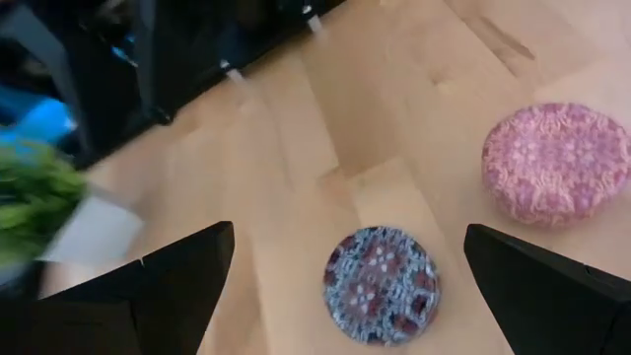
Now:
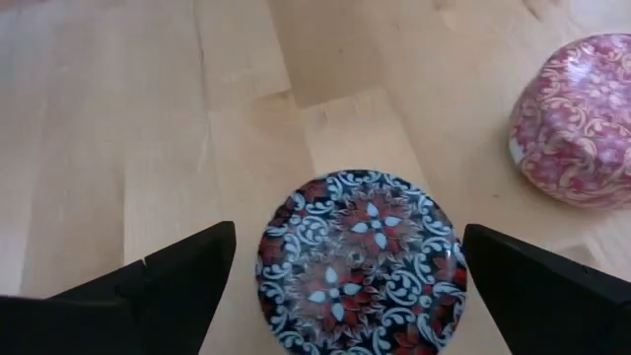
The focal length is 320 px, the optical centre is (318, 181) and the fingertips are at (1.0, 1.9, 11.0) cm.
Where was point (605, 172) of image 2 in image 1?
[525, 208]
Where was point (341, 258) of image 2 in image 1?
[364, 280]
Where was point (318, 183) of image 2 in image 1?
[351, 238]
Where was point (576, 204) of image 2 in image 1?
[530, 227]
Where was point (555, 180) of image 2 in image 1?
[510, 213]
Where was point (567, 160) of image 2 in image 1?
[506, 202]
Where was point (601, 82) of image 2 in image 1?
[522, 146]
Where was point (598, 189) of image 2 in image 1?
[534, 217]
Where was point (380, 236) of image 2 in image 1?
[383, 265]
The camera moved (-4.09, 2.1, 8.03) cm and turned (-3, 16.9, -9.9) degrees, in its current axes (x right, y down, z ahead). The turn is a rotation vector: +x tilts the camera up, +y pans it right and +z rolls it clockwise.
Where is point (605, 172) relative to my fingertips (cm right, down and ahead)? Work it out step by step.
Match in image 1: (525, 208)
Lens distortion: small
Without the rotation = (525, 208) rotated by (3, -16.9, 9.9) degrees = (404, 212)
Parallax in x = 404 - 605 = -201 px
Pixels from centre = 404 - 318 = 86 px
Depth = (focal length * move right - pixels from centre * move ahead) / parallax = (320 * (-4.09) - 86 * 8.03) / (-201) = (-1308.8 - 690.58) / (-201) = -1999.38 / (-201) = 9.9 cm
Right of the camera: about 9.1 cm
Down from the camera: about -0.3 cm
Offset = (right, down, depth) - fingertips = (9.1, -0.3, 9.9) - (1.0, 1.9, 11.0) = (8.1, -2.2, -1.1) cm
Between the fingers? no
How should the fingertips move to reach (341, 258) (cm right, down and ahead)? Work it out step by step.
Match in image 1: (364, 280)
Lens distortion: small
Without the rotation = (364, 280) rotated by (3, -16.9, 9.9) degrees = (253, 261)
Parallax in x = 253 - 341 = -88 px
Pixels from centre = 253 - 318 = -65 px
Depth = (focal length * move right - pixels from centre * move ahead) / parallax = (320 * (-4.09) - (-65) * 8.03) / (-88) = (-1308.8 - (-521.95)) / (-88) = -786.85 / (-88) = 8.9 cm
Right of the camera = (x - centre x) * depth / focal length = (341 - 318) * 8.9 / 320 = 0.6 cm
Down from the camera = (y - centre y) * depth / focal length = (258 - 181) * 8.9 / 320 = 2.1 cm
Offset = (right, down, depth) - fingertips = (0.6, 2.1, 8.9) - (1.0, 1.9, 11.0) = (-0.4, 0.2, -2.1) cm
Between the fingers? yes
